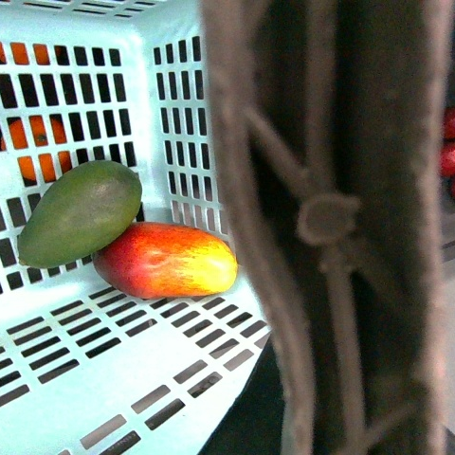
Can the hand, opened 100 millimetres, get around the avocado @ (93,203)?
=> Yes
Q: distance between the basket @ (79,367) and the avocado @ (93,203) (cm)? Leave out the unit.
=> 10.8
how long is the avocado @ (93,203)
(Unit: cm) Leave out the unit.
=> 9.6
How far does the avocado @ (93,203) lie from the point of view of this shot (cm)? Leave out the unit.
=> 25.9
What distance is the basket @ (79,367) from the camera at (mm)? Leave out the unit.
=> 242
